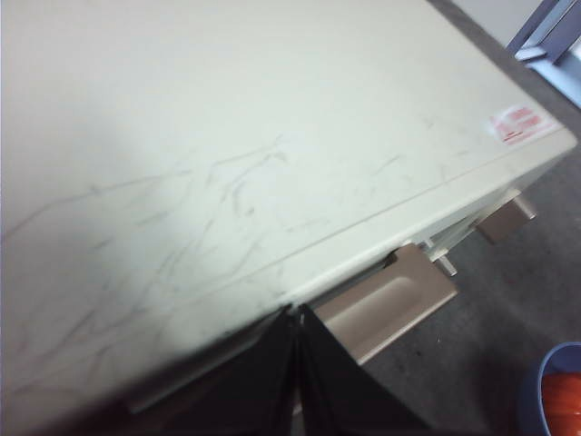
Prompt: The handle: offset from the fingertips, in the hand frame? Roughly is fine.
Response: right: 34 millimetres / down: 10 millimetres / forward: 15 millimetres

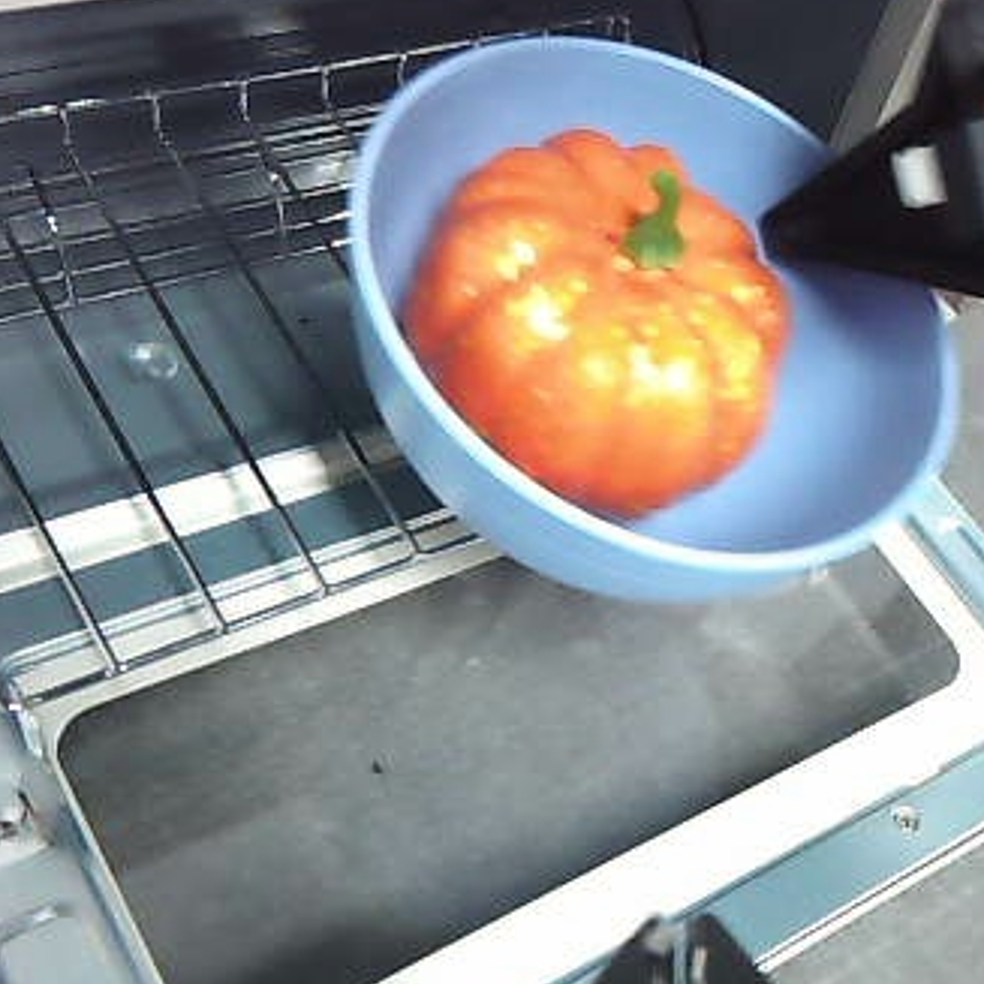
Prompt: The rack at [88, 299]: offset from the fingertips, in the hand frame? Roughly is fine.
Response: left: 170 millimetres / up: 23 millimetres / forward: 286 millimetres

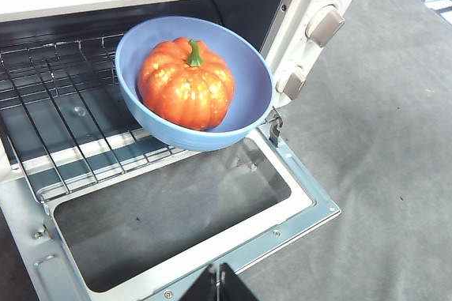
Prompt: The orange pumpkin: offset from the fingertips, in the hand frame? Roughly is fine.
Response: left: 26 millimetres / up: 49 millimetres / forward: 196 millimetres

